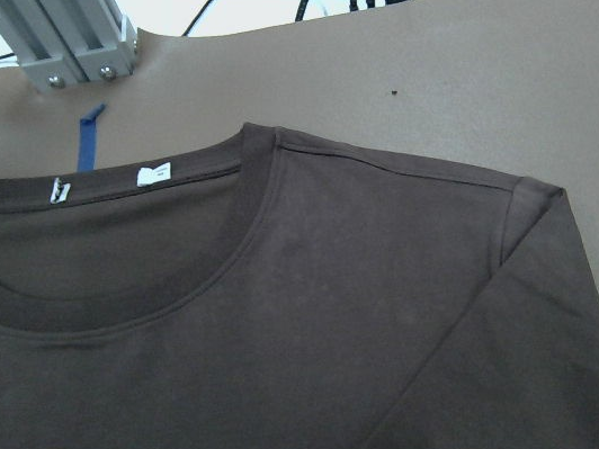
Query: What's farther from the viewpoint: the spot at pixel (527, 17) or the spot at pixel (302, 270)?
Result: spot at pixel (527, 17)
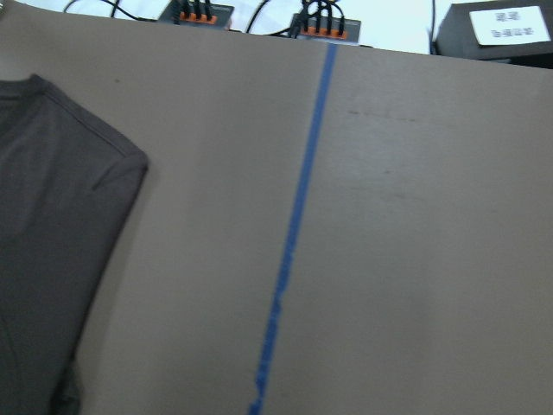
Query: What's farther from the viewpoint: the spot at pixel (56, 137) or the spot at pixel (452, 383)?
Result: spot at pixel (56, 137)
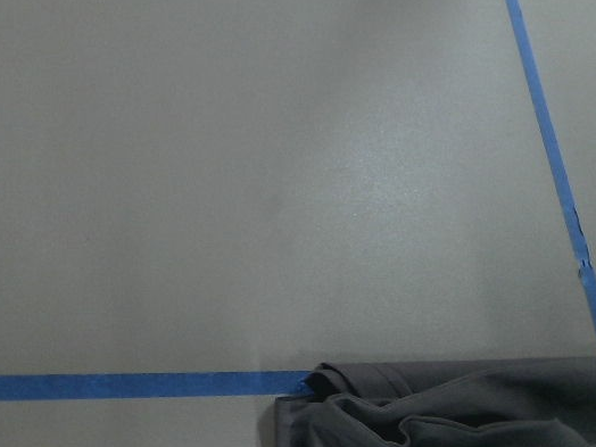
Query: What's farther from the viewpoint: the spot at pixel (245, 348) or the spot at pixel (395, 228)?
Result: spot at pixel (395, 228)
